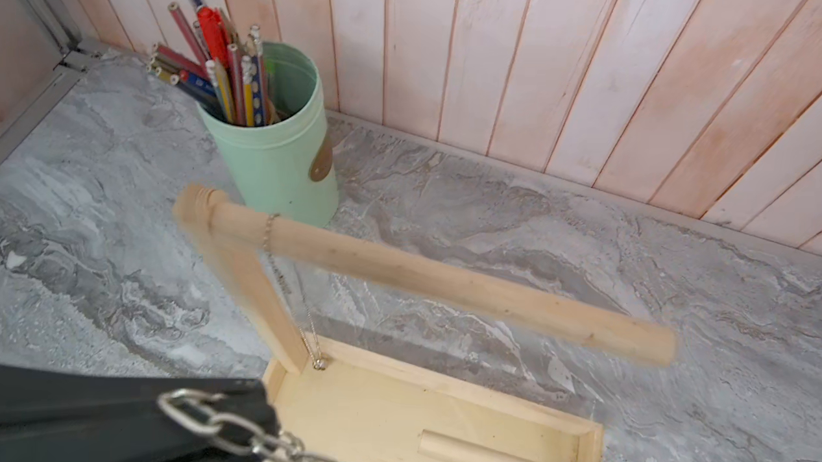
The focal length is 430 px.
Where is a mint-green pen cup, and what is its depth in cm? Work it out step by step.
Pixel: (279, 158)
Opposite edges: (228, 168), (325, 118)
Size in the image = √((325 - 228)² + (168 - 118)²) = 109 px
Real size ≈ 10.2 cm
Depth = focal length · real size / size in the image = 430 · 10.2 / 109 = 40.2 cm
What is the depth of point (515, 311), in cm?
20.7
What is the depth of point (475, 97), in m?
0.510
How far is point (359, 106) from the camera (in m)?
0.580
